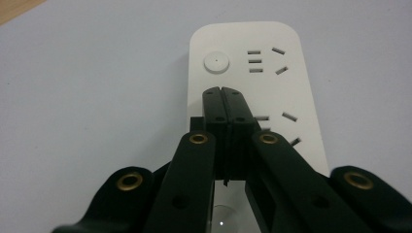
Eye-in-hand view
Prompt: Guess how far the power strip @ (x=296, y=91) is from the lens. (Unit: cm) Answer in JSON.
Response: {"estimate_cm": 12}

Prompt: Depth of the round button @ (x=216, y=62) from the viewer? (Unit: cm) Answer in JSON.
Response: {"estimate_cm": 13}

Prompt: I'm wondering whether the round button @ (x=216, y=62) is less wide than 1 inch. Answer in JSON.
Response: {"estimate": true}

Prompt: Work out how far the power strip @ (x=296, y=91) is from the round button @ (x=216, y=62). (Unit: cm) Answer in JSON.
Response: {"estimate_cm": 5}

